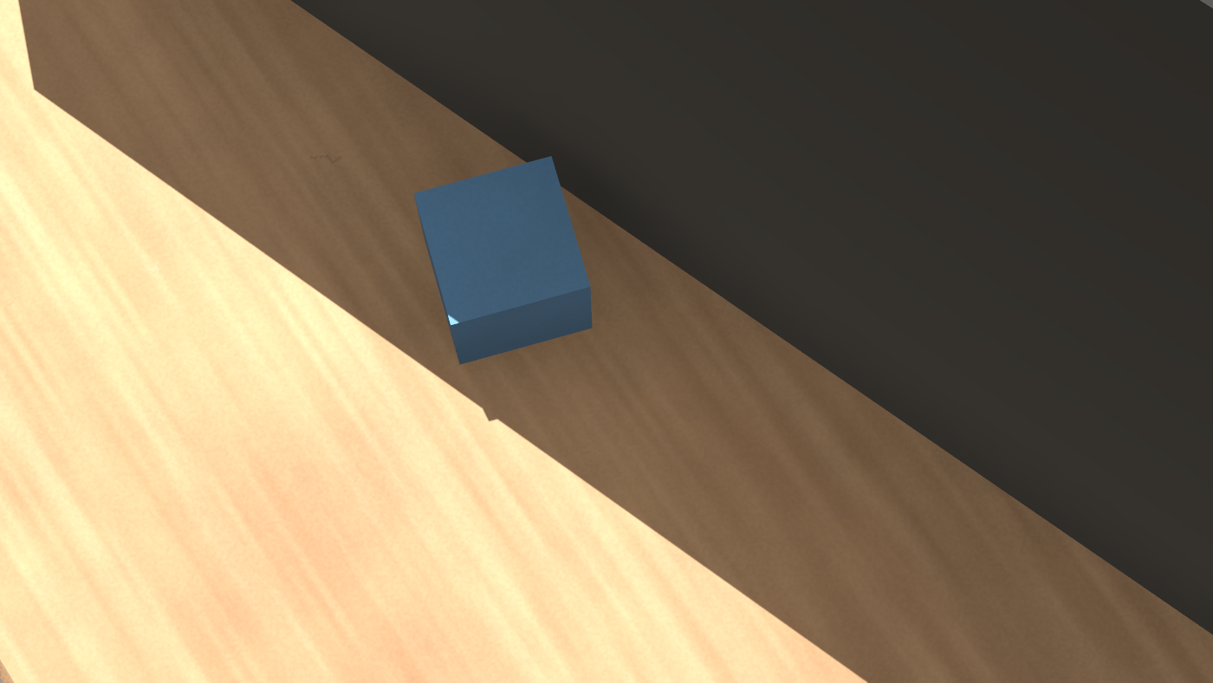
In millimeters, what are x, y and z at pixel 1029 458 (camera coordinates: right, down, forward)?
(79, 22, 469)

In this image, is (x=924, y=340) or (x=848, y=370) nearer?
(x=924, y=340)

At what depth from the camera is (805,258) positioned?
45.5 centimetres

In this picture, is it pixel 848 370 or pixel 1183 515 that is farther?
pixel 848 370

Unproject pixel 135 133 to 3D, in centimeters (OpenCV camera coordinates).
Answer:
(-9.7, -4.3, 51.9)

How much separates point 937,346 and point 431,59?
0.394 feet

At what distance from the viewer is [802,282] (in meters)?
0.467

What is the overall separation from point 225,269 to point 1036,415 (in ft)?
0.552

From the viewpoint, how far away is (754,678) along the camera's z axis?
487mm

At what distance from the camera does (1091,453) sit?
44.5cm

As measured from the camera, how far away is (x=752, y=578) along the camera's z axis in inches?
19.39

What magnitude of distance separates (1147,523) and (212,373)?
0.606 ft

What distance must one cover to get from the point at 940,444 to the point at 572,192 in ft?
0.295

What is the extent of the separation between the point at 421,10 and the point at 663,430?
0.095 m

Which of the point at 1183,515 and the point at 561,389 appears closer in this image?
the point at 1183,515

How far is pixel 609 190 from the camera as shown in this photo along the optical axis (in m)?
0.496

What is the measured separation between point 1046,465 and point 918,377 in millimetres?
28

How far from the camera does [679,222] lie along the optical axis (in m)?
0.485

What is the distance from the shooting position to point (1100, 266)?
37.1cm

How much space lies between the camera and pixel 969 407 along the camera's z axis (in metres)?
0.467

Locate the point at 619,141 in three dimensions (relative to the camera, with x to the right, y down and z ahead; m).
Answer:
(0.002, -0.037, 0.466)
